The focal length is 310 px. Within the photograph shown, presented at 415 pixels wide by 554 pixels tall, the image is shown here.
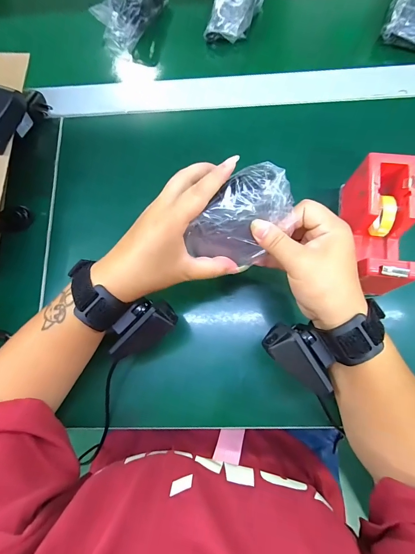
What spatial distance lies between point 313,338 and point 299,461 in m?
0.26

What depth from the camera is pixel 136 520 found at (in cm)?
20.0

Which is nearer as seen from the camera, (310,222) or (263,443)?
(310,222)

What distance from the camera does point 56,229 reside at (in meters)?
0.40

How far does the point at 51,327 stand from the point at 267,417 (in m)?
0.24

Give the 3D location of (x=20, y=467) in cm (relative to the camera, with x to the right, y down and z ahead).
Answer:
(-13.8, 14.1, 22.7)

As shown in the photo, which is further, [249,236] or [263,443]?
[263,443]

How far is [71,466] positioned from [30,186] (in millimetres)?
334

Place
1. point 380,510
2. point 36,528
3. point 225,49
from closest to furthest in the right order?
point 36,528, point 380,510, point 225,49

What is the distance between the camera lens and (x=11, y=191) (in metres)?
0.41

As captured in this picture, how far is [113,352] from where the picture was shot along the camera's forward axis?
0.30 m

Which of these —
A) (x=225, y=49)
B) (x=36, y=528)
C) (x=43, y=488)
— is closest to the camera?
(x=36, y=528)

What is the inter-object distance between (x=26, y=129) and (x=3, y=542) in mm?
438

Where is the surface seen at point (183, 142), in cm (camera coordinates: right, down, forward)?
(-3.3, -18.6, 42.5)

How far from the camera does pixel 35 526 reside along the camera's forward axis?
0.19m

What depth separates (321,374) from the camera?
26.3 centimetres

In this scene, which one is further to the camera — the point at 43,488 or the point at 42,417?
the point at 42,417

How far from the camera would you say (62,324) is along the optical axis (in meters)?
0.26

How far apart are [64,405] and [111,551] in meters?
0.18

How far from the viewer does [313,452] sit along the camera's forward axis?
1.440 ft

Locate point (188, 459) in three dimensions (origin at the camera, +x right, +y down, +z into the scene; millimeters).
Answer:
(-17, 160, 271)

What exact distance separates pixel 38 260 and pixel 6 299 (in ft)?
0.20

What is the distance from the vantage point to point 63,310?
0.26 m
